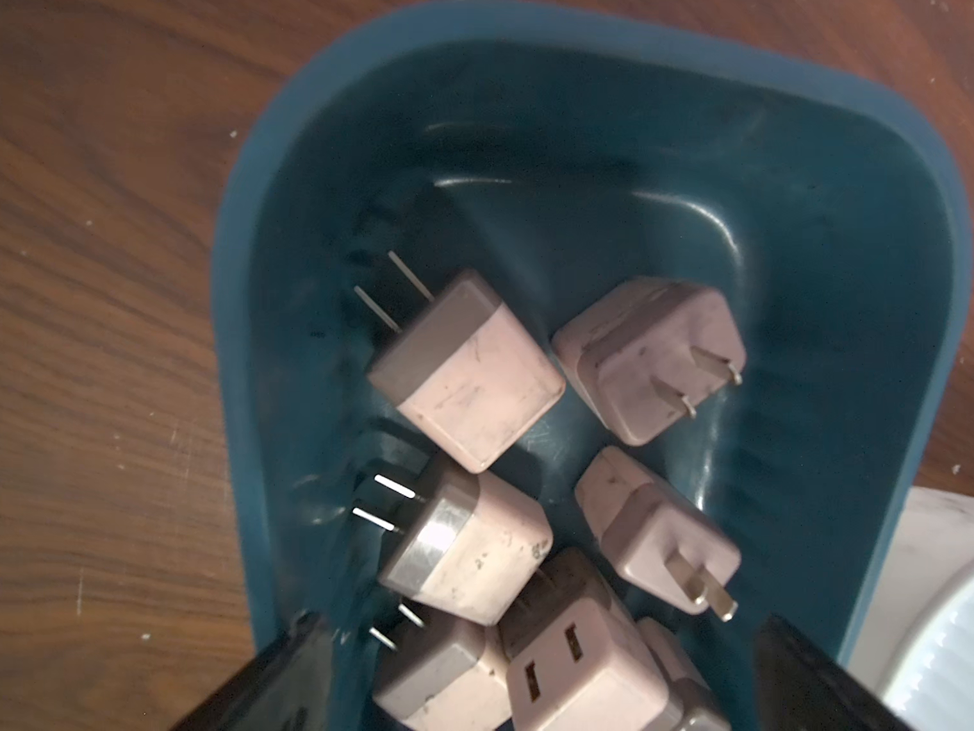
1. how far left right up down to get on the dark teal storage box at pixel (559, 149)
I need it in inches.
right 0.3 inches; up 3.2 inches
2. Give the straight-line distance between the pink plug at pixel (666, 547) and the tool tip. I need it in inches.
approx. 2.0 inches
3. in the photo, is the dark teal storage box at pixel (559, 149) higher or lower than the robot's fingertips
higher
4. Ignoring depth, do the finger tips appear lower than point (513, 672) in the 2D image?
no
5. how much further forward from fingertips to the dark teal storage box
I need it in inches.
approx. 2.8 inches
